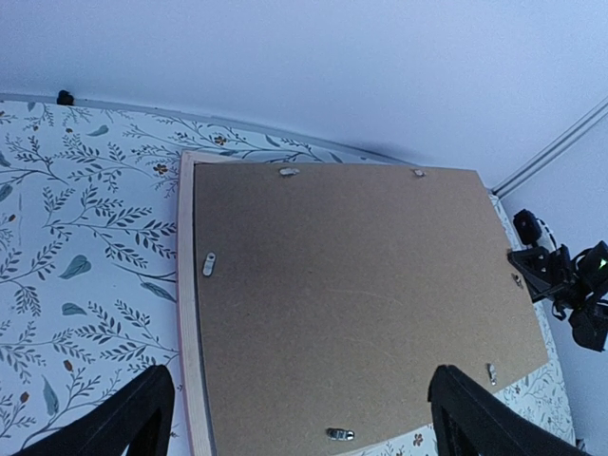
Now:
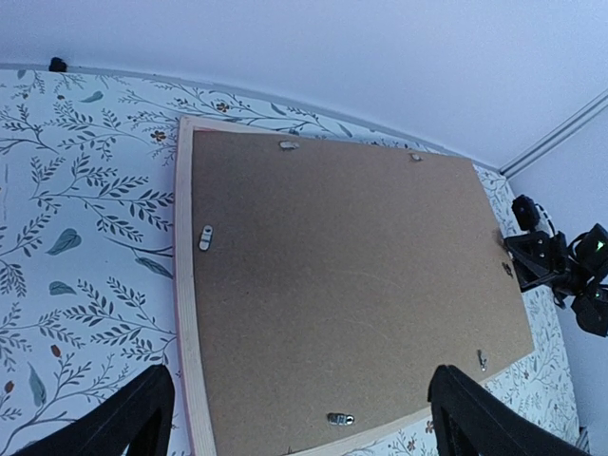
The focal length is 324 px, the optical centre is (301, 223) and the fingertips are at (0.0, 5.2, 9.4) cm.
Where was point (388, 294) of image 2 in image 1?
[389, 311]
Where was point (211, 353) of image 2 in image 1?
[213, 370]
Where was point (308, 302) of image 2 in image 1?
[307, 322]
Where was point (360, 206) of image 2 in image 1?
[361, 226]
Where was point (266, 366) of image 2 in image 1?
[266, 382]
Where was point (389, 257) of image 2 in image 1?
[390, 275]
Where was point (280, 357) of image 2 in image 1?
[280, 374]
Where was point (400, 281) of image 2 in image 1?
[402, 298]
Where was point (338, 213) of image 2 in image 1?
[338, 234]
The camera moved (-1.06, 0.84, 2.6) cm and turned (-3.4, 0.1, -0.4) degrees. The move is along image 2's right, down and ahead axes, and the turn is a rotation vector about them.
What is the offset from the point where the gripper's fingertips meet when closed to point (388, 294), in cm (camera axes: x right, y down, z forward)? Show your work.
In image 1: (389, 311)
Lens distortion: small
With the camera's turn undone = (389, 311) rotated by (3.4, -0.1, 0.4) degrees = (387, 291)
Parallax in y = 291 - 294 = -3 px, too small to triangulate
Depth ~ 29.9 cm
Right of the camera ~ 8.4 cm
Down from the camera ~ 6.8 cm
From the fingertips = (right, down, depth) - fingertips = (8.4, 6.8, 29.9) - (0.0, 5.2, 9.4) = (8.4, 1.6, 20.5) cm
Would the fingertips close on that exact spot? no
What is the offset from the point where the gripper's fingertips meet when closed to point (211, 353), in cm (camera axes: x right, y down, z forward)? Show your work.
In image 1: (213, 370)
Lens distortion: too large to triangulate
Depth ~ 22.6 cm
Right of the camera ~ -6.8 cm
Down from the camera ~ 9.8 cm
From the fingertips = (right, down, depth) - fingertips = (-6.8, 9.8, 22.6) - (0.0, 5.2, 9.4) = (-6.8, 4.6, 13.2) cm
Would the fingertips close on that exact spot? no
